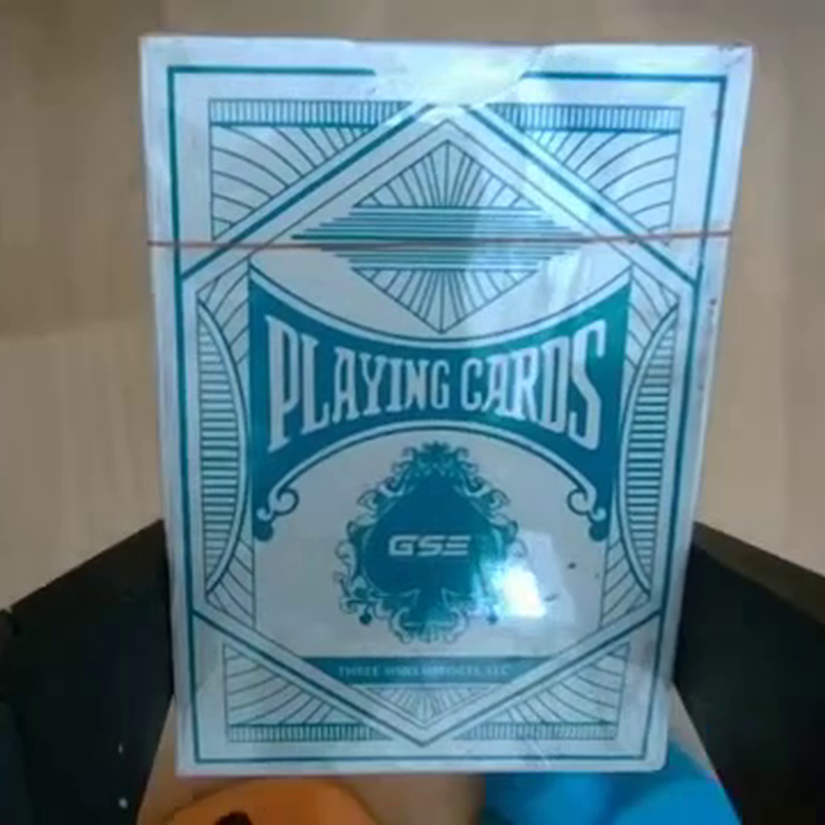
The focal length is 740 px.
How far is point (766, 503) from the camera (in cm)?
19.2
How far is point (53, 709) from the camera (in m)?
0.064
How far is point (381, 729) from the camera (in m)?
0.099
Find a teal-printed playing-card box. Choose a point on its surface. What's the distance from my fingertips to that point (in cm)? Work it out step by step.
Where the fingertips would meet: at (414, 542), depth ~ 10.9 cm
Teal-printed playing-card box: at (443, 207), depth ~ 8.3 cm
Ahead = object depth - fingertip depth = 8.3 - 10.9 = -2.6 cm
Right of the fingertips ~ 0.1 cm
Down from the fingertips ~ -4.2 cm
Distance = sqrt(ahead**2 + right**2 + down**2) = sqrt((-2.6)**2 + 0.1**2 + (-4.2)**2) = 4.9 cm
